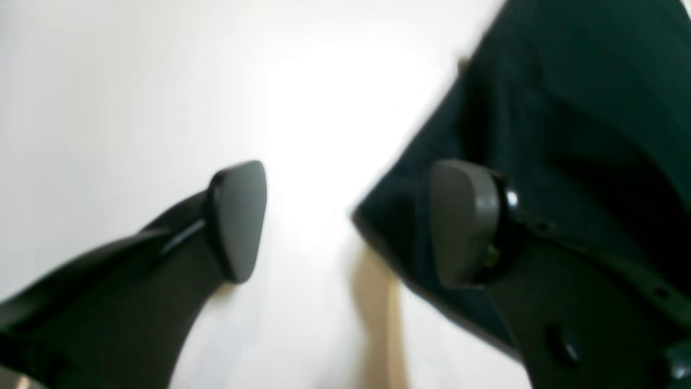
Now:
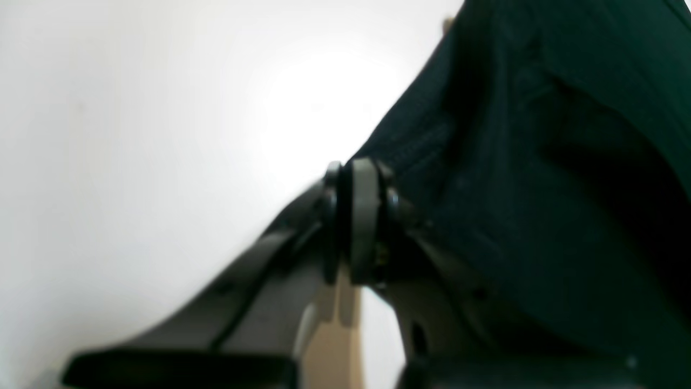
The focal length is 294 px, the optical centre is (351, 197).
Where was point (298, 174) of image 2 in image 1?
[332, 190]
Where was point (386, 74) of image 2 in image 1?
[397, 113]
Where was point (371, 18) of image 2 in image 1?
[385, 72]
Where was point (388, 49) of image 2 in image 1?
[399, 94]
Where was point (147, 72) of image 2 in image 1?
[227, 119]
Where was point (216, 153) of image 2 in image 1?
[274, 176]
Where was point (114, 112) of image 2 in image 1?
[206, 148]
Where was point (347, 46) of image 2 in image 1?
[367, 94]
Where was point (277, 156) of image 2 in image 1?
[317, 177]
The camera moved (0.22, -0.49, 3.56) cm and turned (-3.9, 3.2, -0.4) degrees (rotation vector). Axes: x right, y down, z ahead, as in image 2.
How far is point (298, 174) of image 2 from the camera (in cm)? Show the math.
In image 1: (332, 190)
Lens distortion: small
With the camera's turn undone = (332, 190) rotated by (3.9, -3.2, 0.4) degrees = (315, 170)
Disparity in x = 315 - 298 = 17 px
Pixels from centre = 315 - 351 = -36 px
Depth = (focal length · move right - pixels from centre · move ahead) / disparity = (294 · 0.22 - (-36) · 3.56) / 17 = (64.68 - (-128.16)) / 17 = 192.84 / 17 = 11.3 cm
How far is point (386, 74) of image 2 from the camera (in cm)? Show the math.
In image 1: (397, 113)
Lens distortion: small
With the camera's turn undone = (397, 113) rotated by (3.9, -3.2, 0.4) degrees = (382, 92)
Disparity in y = 92 - 74 = 18 px
Pixels from centre = 92 - 197 = -105 px
Depth = (focal length · move down - pixels from centre · move ahead) / disparity = (294 · (-0.49) - (-105) · 3.56) / 18 = (-144.06 - (-373.8)) / 18 = 229.74 / 18 = 12.8 cm
